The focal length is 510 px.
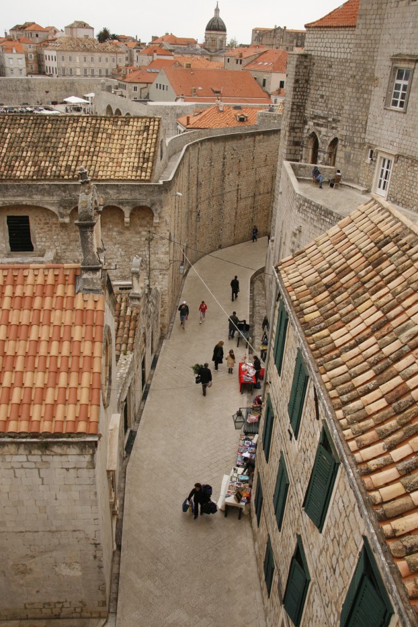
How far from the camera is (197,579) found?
9375mm

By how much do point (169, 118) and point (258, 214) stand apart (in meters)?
11.2

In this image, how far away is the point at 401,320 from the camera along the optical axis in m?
5.71

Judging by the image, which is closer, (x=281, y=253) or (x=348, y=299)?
(x=348, y=299)

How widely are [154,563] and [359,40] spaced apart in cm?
1618

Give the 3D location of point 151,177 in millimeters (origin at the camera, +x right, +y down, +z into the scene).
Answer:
(-1925, -4537, 17063)

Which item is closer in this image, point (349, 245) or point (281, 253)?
point (349, 245)

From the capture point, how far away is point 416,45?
14.2 meters

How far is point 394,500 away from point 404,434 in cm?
66

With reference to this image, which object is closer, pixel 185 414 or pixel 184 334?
pixel 185 414

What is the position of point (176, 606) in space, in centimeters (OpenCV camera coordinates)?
(-57, 511, 888)

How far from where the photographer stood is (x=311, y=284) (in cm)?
764

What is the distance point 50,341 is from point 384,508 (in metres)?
4.98

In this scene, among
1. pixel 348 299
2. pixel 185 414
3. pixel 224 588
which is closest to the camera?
pixel 348 299

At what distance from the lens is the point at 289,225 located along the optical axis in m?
15.6

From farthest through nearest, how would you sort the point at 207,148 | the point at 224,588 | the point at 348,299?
1. the point at 207,148
2. the point at 224,588
3. the point at 348,299

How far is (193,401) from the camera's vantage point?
48.5ft

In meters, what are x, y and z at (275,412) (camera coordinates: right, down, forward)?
(1.16, 1.70, 8.81)

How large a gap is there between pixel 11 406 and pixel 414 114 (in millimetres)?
13255

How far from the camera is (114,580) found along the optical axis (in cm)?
925

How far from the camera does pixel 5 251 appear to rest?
17.4 metres

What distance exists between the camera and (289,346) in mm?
7906

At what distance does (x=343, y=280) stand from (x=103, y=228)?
11.8 m
